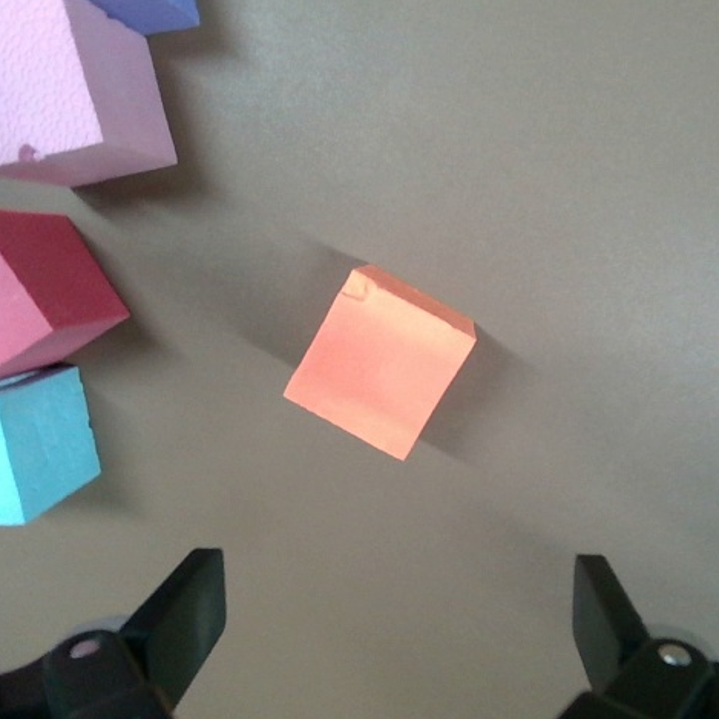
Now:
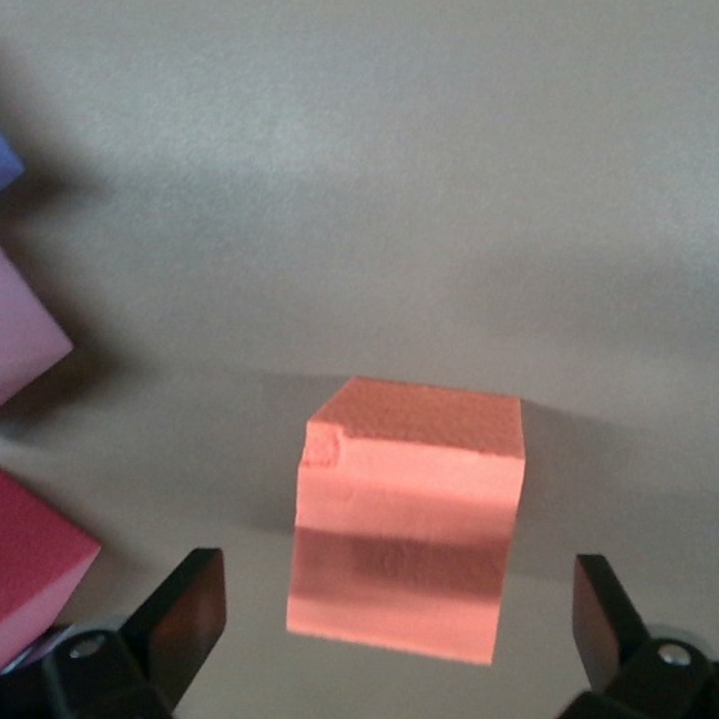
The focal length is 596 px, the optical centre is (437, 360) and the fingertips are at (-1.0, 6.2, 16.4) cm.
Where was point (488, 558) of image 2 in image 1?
[428, 395]
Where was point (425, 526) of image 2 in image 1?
[401, 358]
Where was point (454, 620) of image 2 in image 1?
[391, 428]
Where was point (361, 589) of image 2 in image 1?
[344, 383]
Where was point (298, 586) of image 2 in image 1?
[306, 366]
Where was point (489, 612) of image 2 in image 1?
[411, 435]
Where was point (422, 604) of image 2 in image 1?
[376, 409]
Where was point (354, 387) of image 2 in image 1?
[372, 269]
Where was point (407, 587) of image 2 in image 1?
[372, 394]
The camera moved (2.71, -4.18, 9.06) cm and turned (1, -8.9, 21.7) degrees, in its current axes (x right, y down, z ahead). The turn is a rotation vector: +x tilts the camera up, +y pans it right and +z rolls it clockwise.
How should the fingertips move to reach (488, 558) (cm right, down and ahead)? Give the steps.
In image 1: (428, 395)
Lens distortion: small
Corrected for the turn = (428, 395) rotated by (-1, 8.9, -21.7) degrees = (535, 389)
Disparity in y = 389 - 558 = -169 px
Pixels from centre = 389 - 360 = 29 px
Depth = (focal length * move down - pixels from centre * move ahead) / disparity = (596 * (-4.18) - 29 * 9.06) / (-169) = (-2491.28 - 262.74) / (-169) = -2754.02 / (-169) = 16.3 cm
Right of the camera = (x - centre x) * depth / focal length = (488 - 437) * 16.3 / 596 = 1.4 cm
Down from the camera = (y - centre y) * depth / focal length = (558 - 360) * 16.3 / 596 = 5.4 cm
Offset = (right, down, depth) - fingertips = (1.4, 5.4, 16.3) - (-1.0, 6.2, 16.4) = (2.4, -0.8, -0.1) cm
Between the fingers? maybe
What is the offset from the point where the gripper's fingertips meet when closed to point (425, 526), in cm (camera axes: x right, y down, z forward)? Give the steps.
In image 1: (401, 358)
Lens distortion: small
Corrected for the turn = (401, 358) rotated by (-1, 8.9, -21.7) degrees = (495, 364)
Disparity in y = 364 - 526 = -162 px
Pixels from centre = 364 - 360 = 4 px
Depth = (focal length * move down - pixels from centre * move ahead) / disparity = (596 * (-4.18) - 4 * 9.06) / (-162) = (-2491.28 - 36.24) / (-162) = -2527.52 / (-162) = 15.6 cm
Right of the camera = (x - centre x) * depth / focal length = (425 - 437) * 15.6 / 596 = -0.3 cm
Down from the camera = (y - centre y) * depth / focal length = (526 - 360) * 15.6 / 596 = 4.3 cm
Offset = (right, down, depth) - fingertips = (-0.3, 4.3, 15.6) - (-1.0, 6.2, 16.4) = (0.7, -1.9, -0.8) cm
Between the fingers? no
